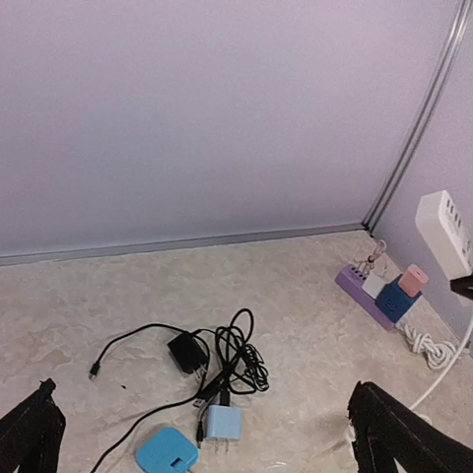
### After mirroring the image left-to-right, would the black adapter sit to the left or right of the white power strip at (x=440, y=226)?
right

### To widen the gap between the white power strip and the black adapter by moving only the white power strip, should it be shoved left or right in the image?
right

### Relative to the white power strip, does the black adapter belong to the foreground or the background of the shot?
the background

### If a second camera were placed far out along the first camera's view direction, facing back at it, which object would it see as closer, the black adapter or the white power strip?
the black adapter

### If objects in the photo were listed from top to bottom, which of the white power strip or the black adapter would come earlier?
the white power strip

